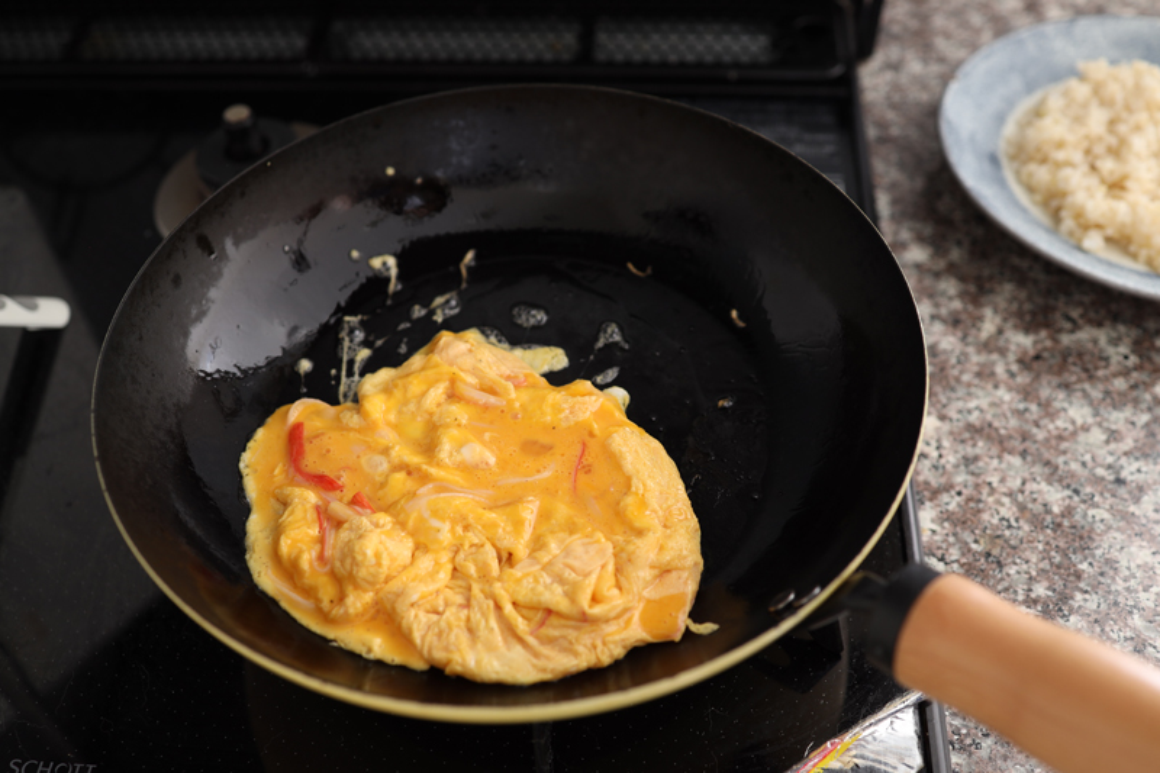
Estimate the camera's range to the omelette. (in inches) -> 13.8 inches
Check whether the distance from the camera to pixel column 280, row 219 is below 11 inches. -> No
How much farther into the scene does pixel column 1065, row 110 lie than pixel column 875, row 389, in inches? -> 3.4 inches
